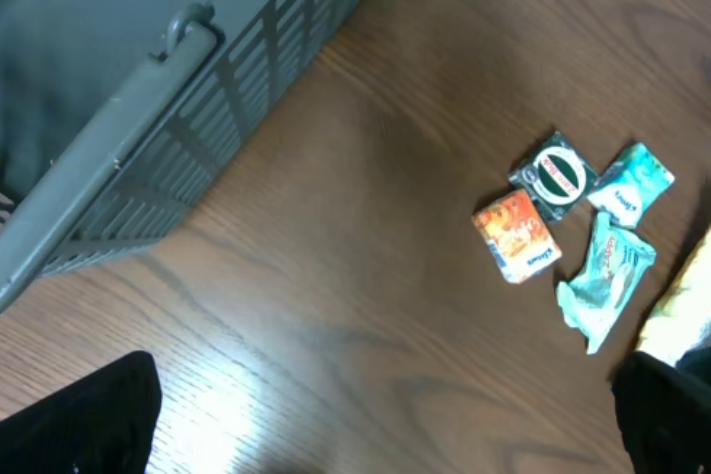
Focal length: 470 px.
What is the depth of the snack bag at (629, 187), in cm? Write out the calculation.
Actual span ~ 7.0 cm
Opposite edges: (609, 211), (655, 158)
Span in the image = sqrt((655 - 609)**2 + (211 - 158)**2) = 70 px
Depth = focal length * actual span / span in the image = 470 * 7.0 / 70 = 47.0 cm
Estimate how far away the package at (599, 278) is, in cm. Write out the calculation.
Actual span ~ 10.9 cm
Opposite edges: (569, 325), (630, 231)
Span in the image = sqrt((630 - 569)**2 + (325 - 231)**2) = 112 px
Depth = focal length * actual span / span in the image = 470 * 10.9 / 112 = 45.7 cm
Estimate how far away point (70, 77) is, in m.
0.390
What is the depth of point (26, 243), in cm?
14.2
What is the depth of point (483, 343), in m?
0.445
